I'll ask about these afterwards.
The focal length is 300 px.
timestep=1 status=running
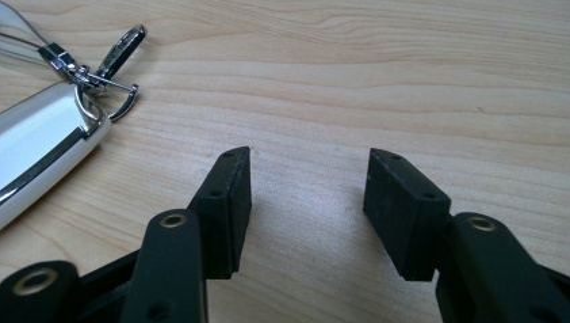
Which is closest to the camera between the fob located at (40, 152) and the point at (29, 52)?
The fob located at (40, 152)
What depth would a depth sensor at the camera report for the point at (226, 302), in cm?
9.6 cm
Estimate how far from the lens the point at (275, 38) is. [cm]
15.8 cm
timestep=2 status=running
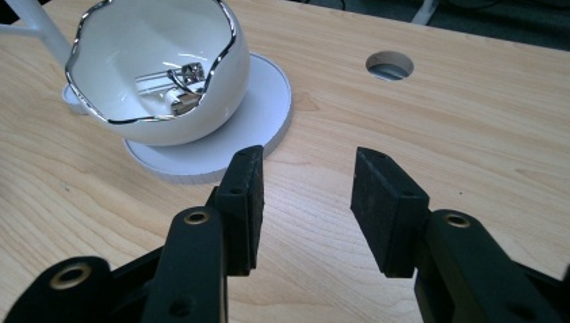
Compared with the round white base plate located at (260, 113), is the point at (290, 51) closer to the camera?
No
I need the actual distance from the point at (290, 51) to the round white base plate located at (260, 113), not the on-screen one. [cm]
11.5 cm
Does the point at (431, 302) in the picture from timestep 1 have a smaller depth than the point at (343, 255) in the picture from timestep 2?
Yes
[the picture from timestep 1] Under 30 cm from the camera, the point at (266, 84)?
Yes
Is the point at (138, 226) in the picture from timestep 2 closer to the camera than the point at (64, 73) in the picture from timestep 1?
No
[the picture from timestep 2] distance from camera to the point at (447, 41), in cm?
33.2 cm
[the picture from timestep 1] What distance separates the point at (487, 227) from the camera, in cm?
6.5 cm
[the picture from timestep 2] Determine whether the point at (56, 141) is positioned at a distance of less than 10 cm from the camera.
No
